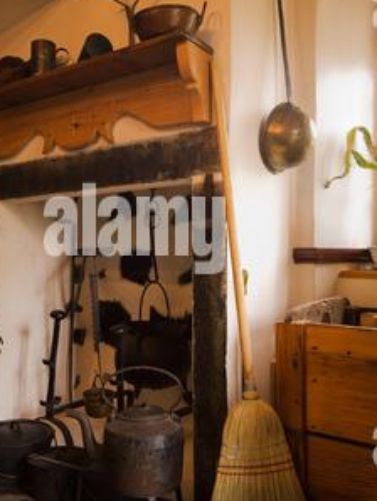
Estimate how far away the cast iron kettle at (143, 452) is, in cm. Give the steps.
Edges: (144, 407), (144, 499)
True size: about 28.9 cm
Apparent size = 499 - 407 = 92 px
Focal length: about 500 px
Distance from the camera = focal length * true size / apparent size = 500 * 28.9 / 92 = 157.1 cm
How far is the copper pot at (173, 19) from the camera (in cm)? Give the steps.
Edges: (131, 25), (204, 14)
True size: about 24.8 cm
Apparent size = sqrt((204 - 131)^2 + (25 - 14)^2) = 74 px
Distance from the camera = focal length * true size / apparent size = 500 * 24.8 / 74 = 167.6 cm
